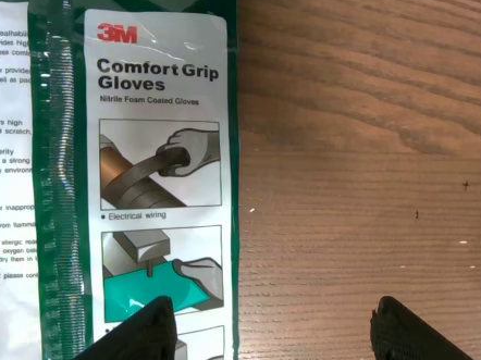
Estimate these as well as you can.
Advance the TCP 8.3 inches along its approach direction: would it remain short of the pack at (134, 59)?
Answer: No.
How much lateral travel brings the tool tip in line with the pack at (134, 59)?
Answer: Left: 2.3 inches.
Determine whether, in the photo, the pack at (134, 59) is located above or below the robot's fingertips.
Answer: Above.
